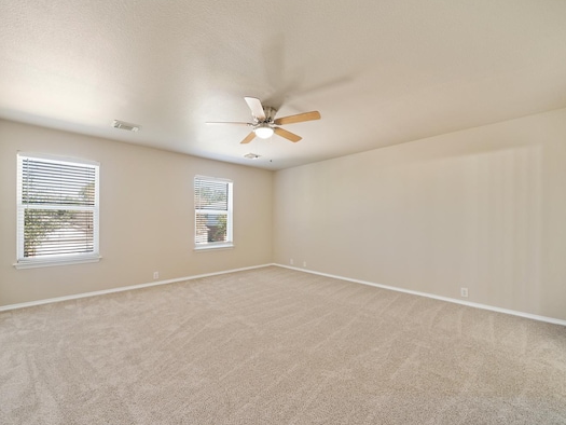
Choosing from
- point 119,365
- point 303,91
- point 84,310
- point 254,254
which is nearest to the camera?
point 119,365

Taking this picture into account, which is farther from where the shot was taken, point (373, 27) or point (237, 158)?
point (237, 158)

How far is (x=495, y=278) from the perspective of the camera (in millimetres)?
3586

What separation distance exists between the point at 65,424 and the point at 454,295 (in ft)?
15.2

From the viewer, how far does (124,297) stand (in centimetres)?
384

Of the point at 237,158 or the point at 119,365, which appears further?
the point at 237,158

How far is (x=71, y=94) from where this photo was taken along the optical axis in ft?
8.55

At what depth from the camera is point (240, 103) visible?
2.86m

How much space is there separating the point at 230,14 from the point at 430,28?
4.47ft

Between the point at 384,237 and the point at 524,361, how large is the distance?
2.56 metres

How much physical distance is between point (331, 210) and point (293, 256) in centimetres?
155

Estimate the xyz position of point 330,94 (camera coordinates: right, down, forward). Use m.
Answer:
(0.48, -1.23, 2.70)

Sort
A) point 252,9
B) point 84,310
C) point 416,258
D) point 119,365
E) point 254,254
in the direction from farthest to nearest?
1. point 254,254
2. point 416,258
3. point 84,310
4. point 119,365
5. point 252,9

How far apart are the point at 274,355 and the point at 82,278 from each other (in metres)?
3.42

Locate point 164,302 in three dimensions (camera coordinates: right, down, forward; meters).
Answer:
(-1.77, 1.34, 3.65)

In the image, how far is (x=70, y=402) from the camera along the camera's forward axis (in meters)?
1.64

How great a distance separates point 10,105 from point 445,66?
4.58 meters

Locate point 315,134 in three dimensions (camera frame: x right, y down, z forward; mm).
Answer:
(481, -1192, 3956)

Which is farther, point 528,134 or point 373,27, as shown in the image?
point 528,134

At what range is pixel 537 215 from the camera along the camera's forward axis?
332 centimetres

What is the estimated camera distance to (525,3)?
5.42 feet

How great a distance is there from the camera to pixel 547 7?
168 cm

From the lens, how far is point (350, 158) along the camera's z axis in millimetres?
5285
